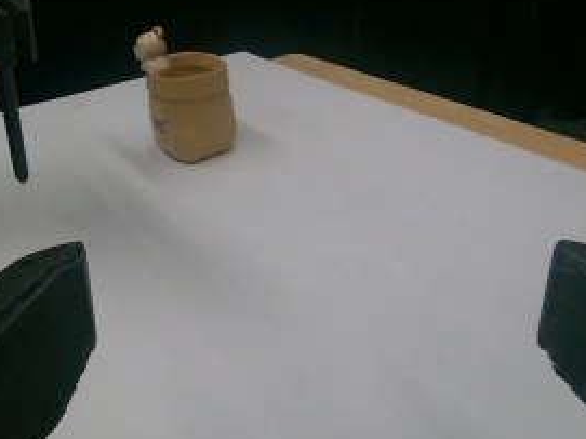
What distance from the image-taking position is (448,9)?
1317 millimetres

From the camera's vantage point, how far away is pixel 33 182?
396mm

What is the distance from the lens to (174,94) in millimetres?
386

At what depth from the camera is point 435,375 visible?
23.6 cm

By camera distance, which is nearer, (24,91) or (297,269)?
(297,269)

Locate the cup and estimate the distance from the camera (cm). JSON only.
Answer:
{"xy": [193, 109], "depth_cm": 39.5}

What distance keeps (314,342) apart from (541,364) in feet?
0.376

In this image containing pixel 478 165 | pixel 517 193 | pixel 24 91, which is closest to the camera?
pixel 517 193

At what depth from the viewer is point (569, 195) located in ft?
1.211

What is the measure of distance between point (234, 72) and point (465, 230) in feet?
1.340

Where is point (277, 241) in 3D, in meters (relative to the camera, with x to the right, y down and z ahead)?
(-0.011, 0.015, 0.327)

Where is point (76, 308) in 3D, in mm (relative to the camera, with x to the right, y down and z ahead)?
(-39, 16, 82)

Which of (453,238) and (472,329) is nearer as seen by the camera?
(472,329)

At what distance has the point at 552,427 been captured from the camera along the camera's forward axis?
0.700 feet

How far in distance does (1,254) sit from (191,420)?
0.199 m

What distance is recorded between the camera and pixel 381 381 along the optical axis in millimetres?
233

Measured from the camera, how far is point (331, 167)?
16.18 inches

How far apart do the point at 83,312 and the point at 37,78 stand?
0.692 m

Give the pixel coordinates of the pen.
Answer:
[16, 120]
